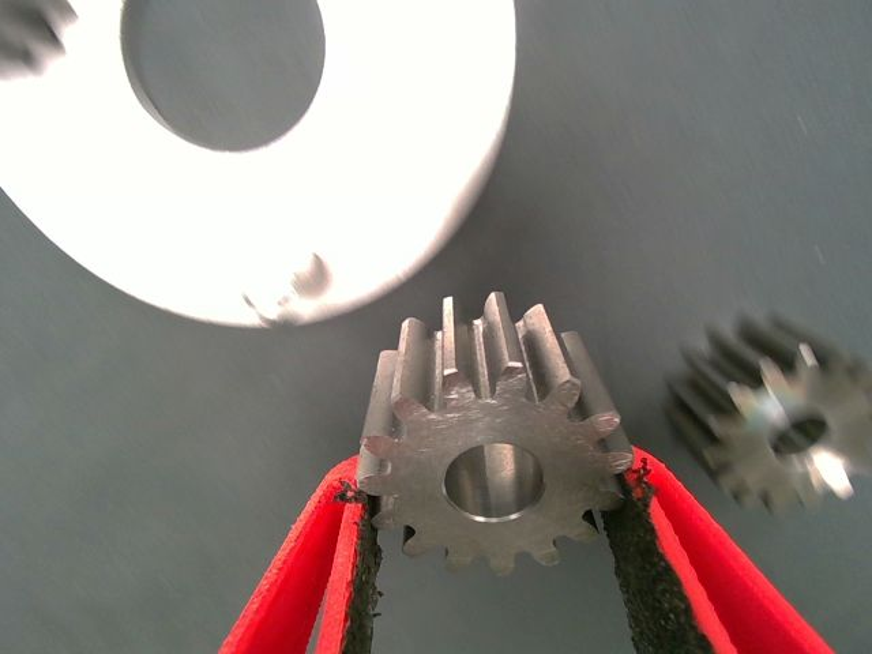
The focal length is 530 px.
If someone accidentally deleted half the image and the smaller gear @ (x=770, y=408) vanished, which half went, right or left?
right

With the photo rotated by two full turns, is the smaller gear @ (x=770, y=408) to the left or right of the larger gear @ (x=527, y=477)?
right

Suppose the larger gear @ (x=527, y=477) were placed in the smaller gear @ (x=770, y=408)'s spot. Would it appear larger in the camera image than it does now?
no

